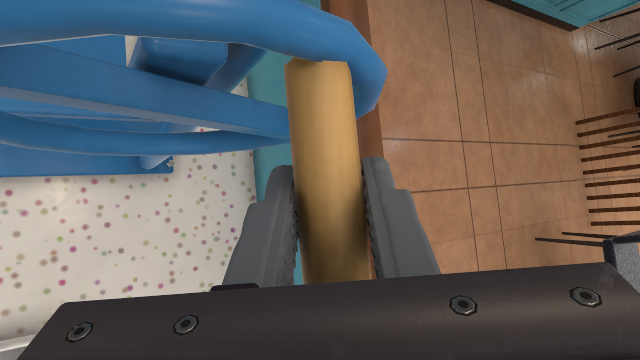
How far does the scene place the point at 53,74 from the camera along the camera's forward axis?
14.8 centimetres

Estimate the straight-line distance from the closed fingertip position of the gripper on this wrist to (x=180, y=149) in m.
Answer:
0.165

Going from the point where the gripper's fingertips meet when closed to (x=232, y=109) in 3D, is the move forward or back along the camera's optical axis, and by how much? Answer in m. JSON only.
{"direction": "forward", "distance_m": 0.057}

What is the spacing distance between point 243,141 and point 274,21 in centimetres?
18.3

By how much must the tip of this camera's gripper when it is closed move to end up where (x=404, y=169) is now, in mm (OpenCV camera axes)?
(468, -59, 1985)

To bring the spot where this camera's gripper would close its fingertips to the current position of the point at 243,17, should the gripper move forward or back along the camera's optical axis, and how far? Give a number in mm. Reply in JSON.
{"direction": "back", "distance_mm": 55}

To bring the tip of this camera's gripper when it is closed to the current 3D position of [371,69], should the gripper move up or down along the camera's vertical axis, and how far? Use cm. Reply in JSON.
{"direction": "up", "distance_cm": 4.6}

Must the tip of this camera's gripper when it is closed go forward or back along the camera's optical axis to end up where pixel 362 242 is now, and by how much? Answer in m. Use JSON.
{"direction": "back", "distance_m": 0.029}

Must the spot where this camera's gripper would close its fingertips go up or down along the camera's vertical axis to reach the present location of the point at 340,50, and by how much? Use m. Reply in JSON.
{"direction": "up", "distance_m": 0.046}

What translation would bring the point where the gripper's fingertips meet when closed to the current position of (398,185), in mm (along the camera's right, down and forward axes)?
(426, 29, 1945)

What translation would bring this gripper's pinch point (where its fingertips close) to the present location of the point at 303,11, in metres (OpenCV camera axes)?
(-0.010, -0.054, -0.042)

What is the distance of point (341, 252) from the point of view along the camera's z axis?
130 mm

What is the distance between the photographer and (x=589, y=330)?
61 millimetres

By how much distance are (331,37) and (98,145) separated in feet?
0.649

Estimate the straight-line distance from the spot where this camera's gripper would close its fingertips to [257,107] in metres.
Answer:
0.097

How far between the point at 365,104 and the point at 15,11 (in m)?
0.143

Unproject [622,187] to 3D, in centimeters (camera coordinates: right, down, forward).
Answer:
(294.9, 7.3, 374.9)

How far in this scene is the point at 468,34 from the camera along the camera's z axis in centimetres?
264.3

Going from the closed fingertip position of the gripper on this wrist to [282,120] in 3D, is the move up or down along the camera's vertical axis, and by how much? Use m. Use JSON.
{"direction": "up", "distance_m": 0.040}

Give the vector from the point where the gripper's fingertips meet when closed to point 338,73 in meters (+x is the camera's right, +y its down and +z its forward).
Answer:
(0.002, -0.039, -0.025)
